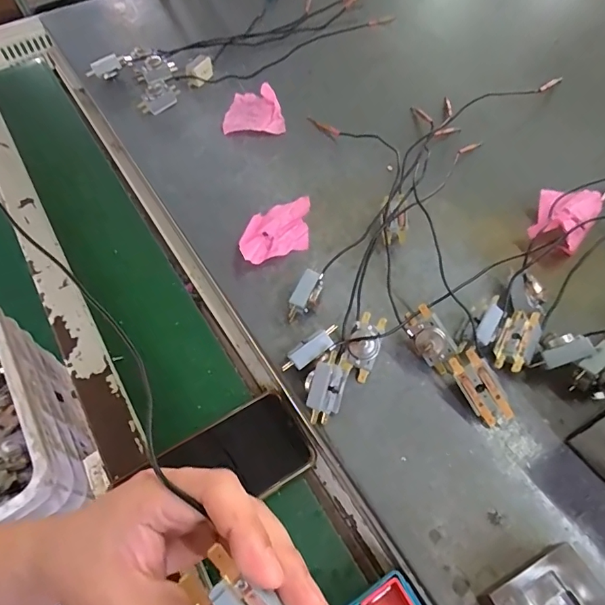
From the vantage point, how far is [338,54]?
2.032ft

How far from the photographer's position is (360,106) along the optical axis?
62.4 cm

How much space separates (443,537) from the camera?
318mm

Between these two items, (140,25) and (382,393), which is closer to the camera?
(382,393)

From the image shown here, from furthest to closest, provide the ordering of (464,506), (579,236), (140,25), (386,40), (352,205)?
(140,25) > (386,40) > (352,205) > (579,236) > (464,506)

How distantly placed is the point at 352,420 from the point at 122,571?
0.21 metres

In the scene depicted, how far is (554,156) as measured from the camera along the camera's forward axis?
1.841 feet

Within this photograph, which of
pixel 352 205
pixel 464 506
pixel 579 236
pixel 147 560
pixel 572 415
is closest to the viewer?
pixel 147 560

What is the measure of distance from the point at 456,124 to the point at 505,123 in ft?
0.21

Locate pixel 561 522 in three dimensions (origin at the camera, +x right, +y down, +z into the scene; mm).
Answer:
(187, 159, 319)

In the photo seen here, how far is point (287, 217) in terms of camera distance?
0.47 meters

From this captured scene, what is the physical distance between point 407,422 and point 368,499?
69 millimetres

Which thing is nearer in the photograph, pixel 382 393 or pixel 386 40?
pixel 382 393

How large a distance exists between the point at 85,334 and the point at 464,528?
0.39 meters

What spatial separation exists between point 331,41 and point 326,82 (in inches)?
3.35

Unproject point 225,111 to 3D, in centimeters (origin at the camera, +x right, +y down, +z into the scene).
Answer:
(-10.5, -26.0, 60.3)

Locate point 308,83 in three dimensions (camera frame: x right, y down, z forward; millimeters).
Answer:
(8, -302, 611)

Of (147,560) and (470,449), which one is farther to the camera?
(470,449)

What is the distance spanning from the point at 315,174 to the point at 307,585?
0.45 m

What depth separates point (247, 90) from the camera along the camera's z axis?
63.4cm

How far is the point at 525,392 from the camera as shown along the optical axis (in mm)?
375

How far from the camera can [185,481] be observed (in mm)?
191

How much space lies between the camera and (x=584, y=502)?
1.073 ft
